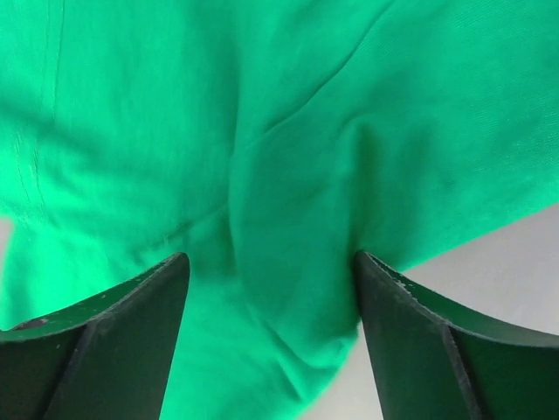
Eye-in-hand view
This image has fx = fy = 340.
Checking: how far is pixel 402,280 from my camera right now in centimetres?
10.9
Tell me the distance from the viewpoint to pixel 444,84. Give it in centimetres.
12.4
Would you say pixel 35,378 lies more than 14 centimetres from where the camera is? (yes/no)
no
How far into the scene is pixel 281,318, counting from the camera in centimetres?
15.6
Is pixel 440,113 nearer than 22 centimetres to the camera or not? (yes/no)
yes
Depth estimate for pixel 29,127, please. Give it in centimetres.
14.8
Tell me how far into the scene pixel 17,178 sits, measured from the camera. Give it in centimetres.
15.7
